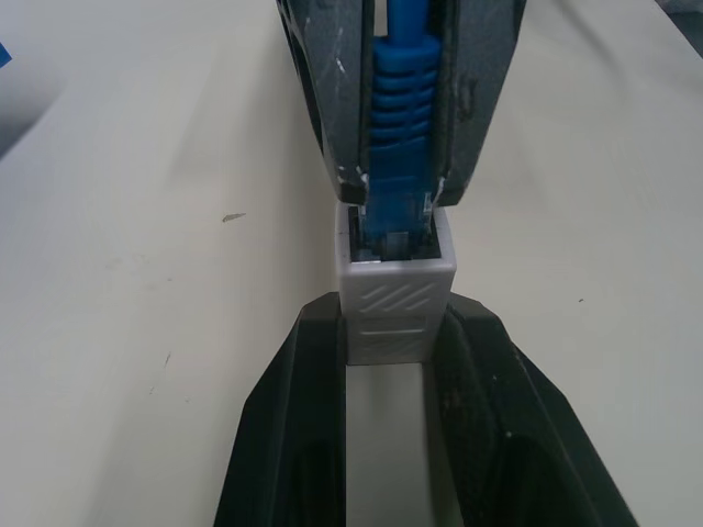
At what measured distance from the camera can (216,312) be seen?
11.1cm

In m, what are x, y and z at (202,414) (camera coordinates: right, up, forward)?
(-0.033, -0.033, 0.095)

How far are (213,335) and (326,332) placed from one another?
0.149ft

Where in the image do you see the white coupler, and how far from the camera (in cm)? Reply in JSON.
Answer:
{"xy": [393, 298], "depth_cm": 7.6}

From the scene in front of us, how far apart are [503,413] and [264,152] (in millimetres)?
121

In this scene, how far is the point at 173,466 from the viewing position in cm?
9.0

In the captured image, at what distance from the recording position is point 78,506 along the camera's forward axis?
86 millimetres

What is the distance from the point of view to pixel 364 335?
0.09 meters

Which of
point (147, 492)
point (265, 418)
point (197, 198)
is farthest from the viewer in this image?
point (197, 198)

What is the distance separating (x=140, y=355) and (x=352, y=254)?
0.07m

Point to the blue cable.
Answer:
(398, 132)

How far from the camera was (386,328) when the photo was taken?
0.273ft

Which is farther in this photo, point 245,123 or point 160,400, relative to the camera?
point 245,123

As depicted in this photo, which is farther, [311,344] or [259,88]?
[259,88]

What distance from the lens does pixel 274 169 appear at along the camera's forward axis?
145 mm

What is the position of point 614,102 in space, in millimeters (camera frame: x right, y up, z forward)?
(100, 62, 163)

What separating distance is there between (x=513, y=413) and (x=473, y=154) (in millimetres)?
37

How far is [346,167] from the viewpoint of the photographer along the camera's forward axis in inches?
2.37

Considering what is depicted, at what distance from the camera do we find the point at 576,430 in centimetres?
6.0
